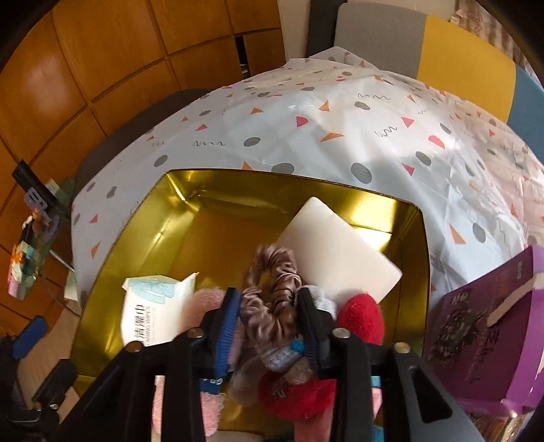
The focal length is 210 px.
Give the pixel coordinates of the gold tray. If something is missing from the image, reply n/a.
x=160, y=218

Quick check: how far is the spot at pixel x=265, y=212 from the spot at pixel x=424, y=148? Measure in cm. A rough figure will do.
29 cm.

